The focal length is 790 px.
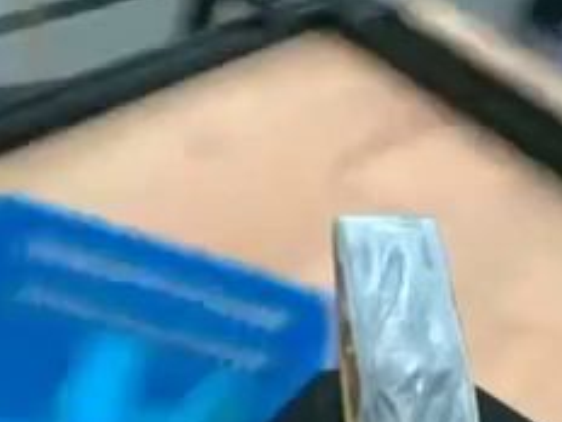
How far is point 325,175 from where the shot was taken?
516 mm

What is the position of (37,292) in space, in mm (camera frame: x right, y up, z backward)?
(-107, -36, -349)

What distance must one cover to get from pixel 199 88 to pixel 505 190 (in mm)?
231

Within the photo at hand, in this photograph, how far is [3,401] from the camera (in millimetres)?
320

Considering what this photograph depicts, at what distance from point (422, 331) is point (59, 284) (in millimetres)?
281

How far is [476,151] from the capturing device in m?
0.603

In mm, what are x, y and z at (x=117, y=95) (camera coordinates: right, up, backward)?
(-100, 70, -492)

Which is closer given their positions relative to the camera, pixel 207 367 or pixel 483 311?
pixel 207 367

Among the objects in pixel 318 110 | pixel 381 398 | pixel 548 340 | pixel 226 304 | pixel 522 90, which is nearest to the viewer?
pixel 381 398

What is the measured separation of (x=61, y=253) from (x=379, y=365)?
274 millimetres

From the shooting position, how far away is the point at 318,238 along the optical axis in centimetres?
46.6

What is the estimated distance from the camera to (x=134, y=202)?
441 mm

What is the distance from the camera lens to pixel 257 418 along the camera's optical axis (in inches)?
13.45

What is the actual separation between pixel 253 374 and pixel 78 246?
97mm

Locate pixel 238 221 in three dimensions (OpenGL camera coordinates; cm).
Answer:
(-2.4, -0.7, -45.5)

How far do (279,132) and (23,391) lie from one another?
27.0 centimetres

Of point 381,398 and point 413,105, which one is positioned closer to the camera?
point 381,398

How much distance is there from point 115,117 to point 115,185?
2.53 inches

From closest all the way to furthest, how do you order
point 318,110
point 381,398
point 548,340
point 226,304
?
point 381,398
point 226,304
point 548,340
point 318,110

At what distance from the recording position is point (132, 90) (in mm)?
501

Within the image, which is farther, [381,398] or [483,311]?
[483,311]

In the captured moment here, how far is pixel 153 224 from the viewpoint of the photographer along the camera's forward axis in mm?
432

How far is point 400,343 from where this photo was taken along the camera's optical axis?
88 mm
